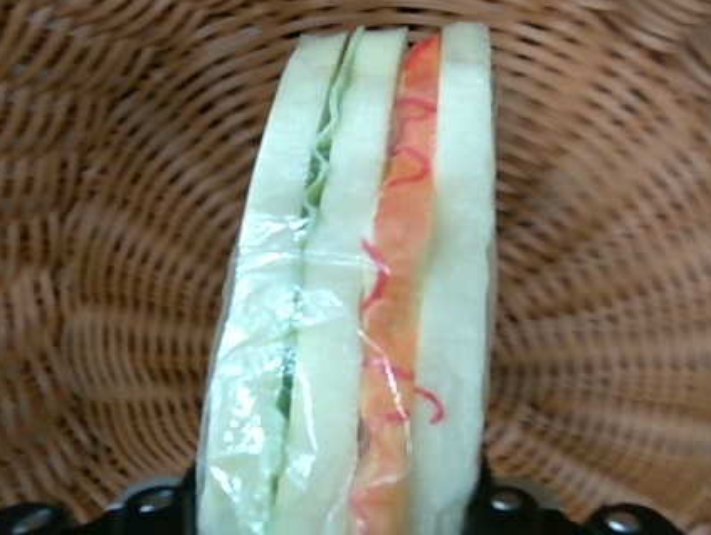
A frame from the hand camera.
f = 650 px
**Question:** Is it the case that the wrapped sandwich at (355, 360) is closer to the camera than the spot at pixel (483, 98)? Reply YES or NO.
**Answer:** YES

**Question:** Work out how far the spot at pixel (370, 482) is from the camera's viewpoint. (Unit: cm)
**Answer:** Approximately 10.9 cm.

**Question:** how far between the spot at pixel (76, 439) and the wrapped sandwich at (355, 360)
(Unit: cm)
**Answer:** It comes to 14.9 cm.

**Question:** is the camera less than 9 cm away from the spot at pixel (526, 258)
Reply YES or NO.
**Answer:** NO

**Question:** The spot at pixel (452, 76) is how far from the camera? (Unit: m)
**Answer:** Looks like 0.142 m.

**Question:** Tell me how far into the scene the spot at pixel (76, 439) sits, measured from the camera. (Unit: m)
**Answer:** 0.225 m, roughly.

